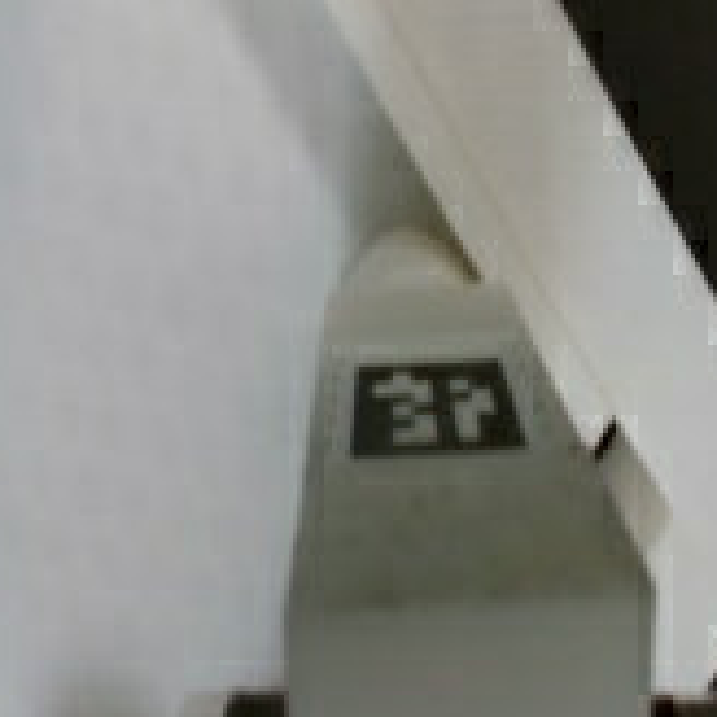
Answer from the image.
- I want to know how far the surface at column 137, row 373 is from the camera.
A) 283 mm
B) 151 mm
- B) 151 mm
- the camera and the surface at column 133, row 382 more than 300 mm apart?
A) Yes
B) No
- B) No
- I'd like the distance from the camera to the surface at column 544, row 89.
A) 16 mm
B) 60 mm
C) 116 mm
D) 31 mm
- C) 116 mm
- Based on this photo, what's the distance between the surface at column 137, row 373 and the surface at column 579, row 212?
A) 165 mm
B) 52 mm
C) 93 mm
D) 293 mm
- C) 93 mm
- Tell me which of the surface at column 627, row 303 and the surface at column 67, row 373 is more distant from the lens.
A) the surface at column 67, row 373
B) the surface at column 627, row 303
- A) the surface at column 67, row 373
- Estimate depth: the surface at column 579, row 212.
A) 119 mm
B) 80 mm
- A) 119 mm
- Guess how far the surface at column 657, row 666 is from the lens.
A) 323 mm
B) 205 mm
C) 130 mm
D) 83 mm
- C) 130 mm
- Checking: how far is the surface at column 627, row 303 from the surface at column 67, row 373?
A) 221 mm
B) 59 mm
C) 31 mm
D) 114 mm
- D) 114 mm
